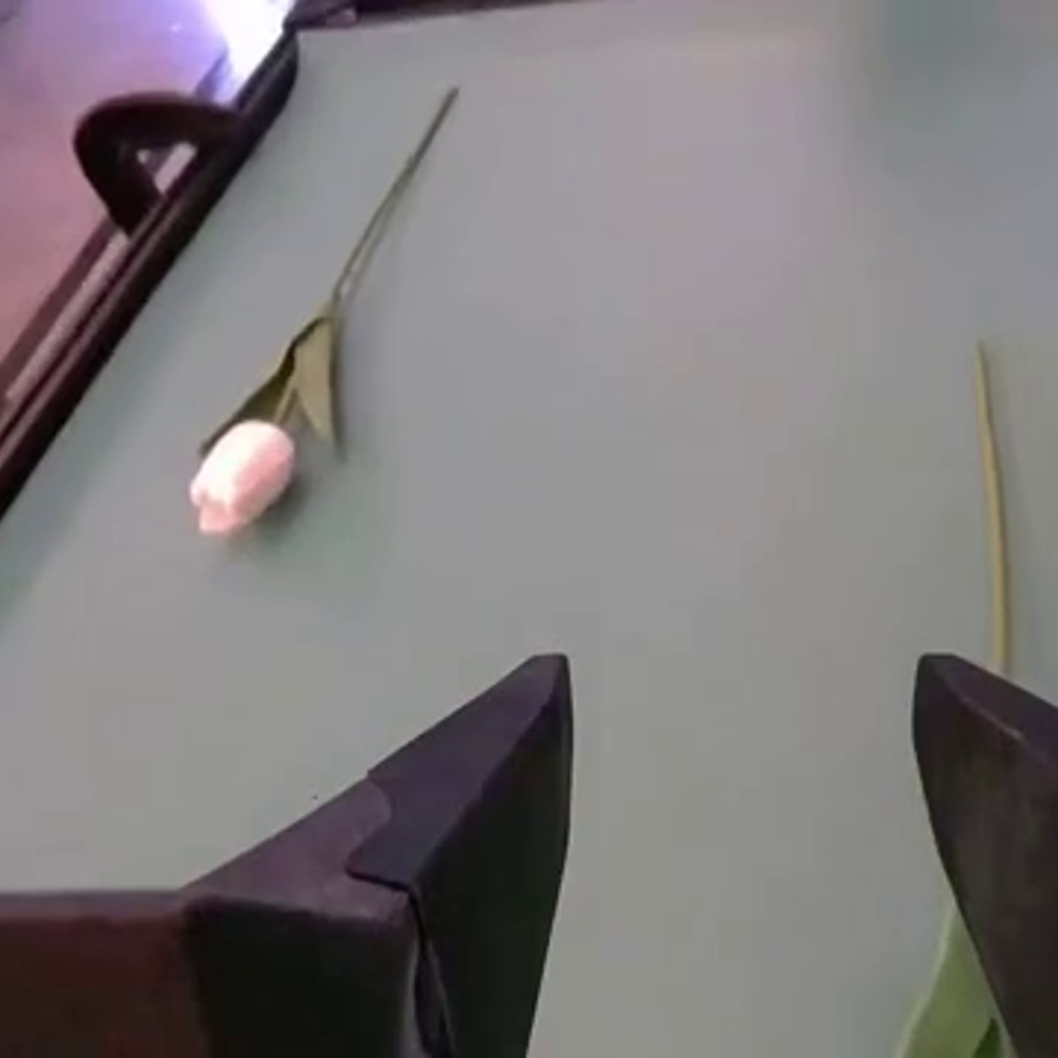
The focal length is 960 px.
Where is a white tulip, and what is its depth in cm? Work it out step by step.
Pixel: (245, 474)
Endpoints: (198, 518), (283, 433)
Size in the image = sqrt((283 - 198)^2 + (518 - 433)^2) = 120 px
Real size ≈ 4.5 cm
Depth = focal length * real size / size in the image = 960 * 4.5 / 120 = 36.0 cm
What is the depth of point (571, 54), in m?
0.55
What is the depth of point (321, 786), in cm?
30.1
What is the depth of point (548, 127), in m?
0.51
